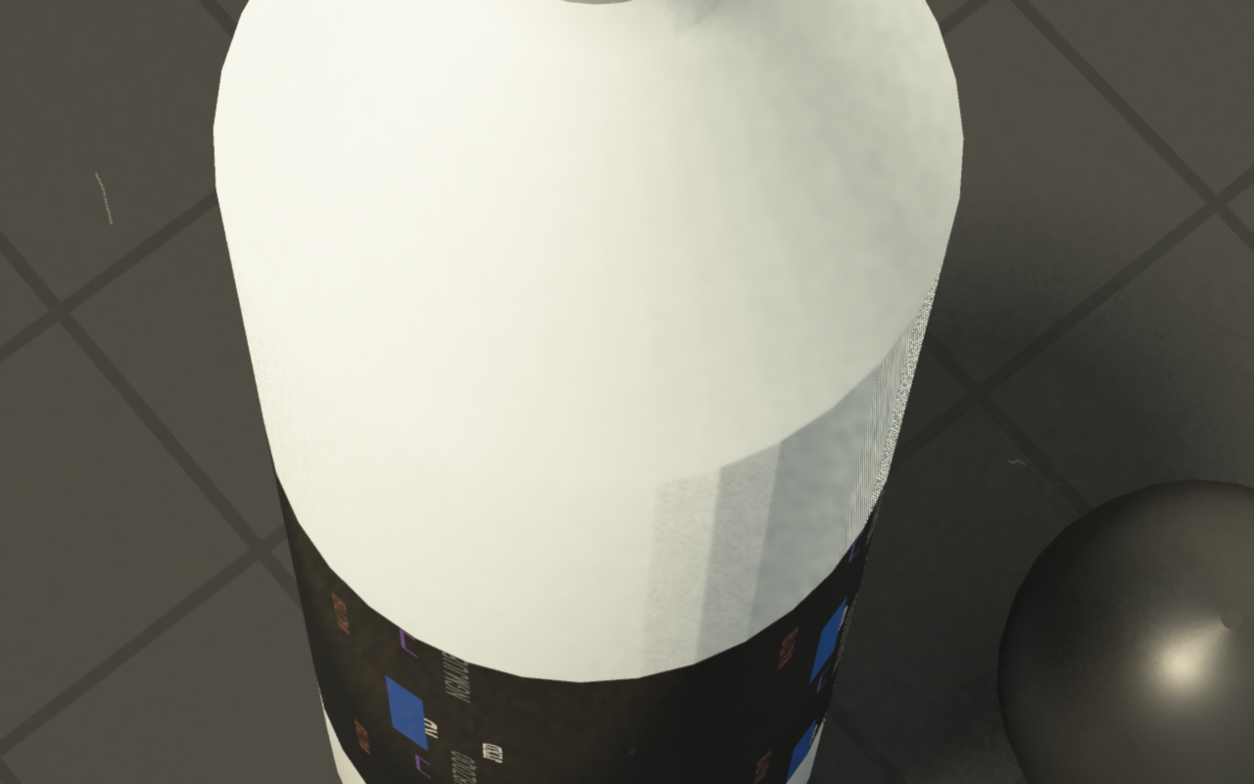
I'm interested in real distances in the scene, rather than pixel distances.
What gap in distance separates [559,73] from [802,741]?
22.9 cm

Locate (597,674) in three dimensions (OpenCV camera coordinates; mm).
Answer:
(-4, 37, 483)

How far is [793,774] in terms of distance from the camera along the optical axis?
602 mm

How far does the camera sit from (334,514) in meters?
0.464

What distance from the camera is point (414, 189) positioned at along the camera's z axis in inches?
15.51

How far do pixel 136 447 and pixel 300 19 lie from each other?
10.26 inches

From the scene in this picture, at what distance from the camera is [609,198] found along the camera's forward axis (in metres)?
0.387

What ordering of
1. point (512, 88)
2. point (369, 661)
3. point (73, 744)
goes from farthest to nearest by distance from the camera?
point (73, 744), point (369, 661), point (512, 88)

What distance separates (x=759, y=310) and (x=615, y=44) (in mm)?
43

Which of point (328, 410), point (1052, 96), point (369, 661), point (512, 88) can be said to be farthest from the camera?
point (1052, 96)

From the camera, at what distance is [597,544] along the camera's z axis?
433 millimetres

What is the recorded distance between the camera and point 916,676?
0.649 m

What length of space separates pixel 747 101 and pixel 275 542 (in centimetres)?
28.5

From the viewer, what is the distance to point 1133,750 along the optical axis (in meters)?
0.586

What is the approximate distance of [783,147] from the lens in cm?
39.3

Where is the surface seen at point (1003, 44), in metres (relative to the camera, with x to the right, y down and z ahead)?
(0.071, -0.066, 0.694)

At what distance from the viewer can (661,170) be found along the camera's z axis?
1.265 feet

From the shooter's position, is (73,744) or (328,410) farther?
(73,744)

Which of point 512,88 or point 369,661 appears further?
point 369,661

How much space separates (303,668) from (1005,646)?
0.126 metres

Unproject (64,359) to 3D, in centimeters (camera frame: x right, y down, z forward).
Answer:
(-10.3, -0.6, 66.7)

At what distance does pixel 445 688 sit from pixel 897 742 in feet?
0.524
